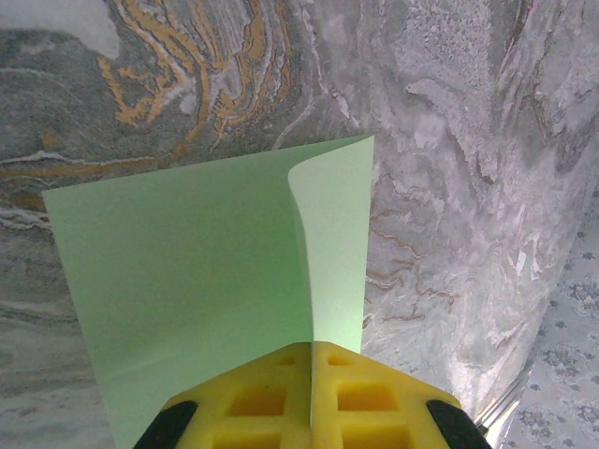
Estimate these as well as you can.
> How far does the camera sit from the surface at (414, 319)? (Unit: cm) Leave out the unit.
20.4
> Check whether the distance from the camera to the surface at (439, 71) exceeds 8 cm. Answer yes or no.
yes
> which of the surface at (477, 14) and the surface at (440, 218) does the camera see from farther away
surface at (440, 218)
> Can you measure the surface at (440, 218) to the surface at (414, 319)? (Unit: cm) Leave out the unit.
5.9
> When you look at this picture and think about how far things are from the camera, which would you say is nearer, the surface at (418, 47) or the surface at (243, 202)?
surface at (243, 202)
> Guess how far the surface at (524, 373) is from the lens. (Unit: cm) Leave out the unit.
56.3
